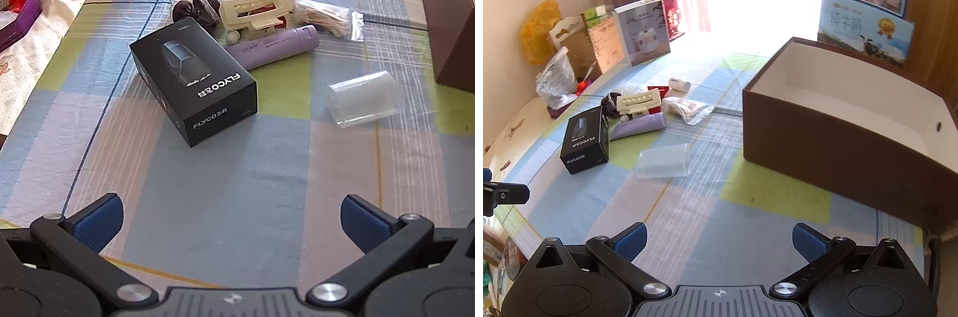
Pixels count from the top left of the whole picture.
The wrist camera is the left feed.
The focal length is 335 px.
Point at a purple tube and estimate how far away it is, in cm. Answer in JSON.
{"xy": [275, 46], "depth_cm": 36.0}
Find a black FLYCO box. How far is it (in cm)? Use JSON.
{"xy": [194, 87], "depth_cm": 30.0}
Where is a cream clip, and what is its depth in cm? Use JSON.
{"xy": [254, 8], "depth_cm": 37.8}
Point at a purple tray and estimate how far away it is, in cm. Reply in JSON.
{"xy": [1, 32], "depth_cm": 80.8}
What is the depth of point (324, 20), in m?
0.387
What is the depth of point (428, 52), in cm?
37.5
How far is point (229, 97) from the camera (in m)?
0.294
